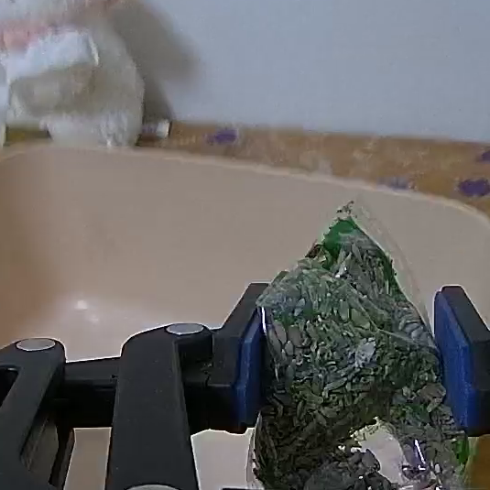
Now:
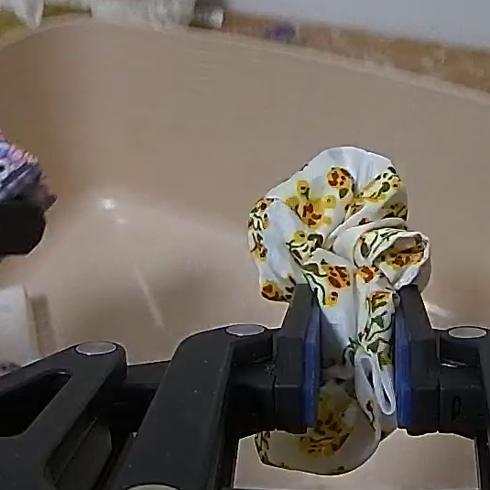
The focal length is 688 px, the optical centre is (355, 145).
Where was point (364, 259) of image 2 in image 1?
moved
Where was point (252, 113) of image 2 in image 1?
[199, 219]
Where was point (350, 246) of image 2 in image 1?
moved
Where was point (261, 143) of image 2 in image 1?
[209, 244]
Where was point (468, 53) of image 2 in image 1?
[396, 142]
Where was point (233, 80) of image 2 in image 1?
[180, 191]
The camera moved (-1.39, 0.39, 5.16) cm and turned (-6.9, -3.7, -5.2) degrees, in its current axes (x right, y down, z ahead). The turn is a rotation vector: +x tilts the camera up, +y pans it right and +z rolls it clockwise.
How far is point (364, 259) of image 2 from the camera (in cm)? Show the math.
In image 1: it moved, so can't triangulate
Estimated depth ≈ 13.2 cm
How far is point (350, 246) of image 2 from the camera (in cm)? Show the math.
In image 1: it moved, so can't triangulate
Estimated depth ≈ 13.5 cm
